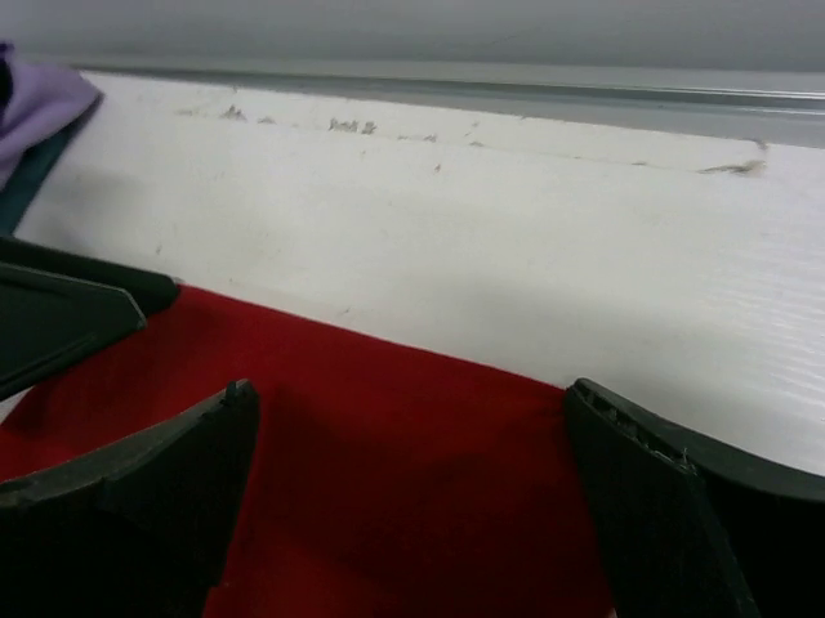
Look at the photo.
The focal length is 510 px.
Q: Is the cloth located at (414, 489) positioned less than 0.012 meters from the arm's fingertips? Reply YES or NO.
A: NO
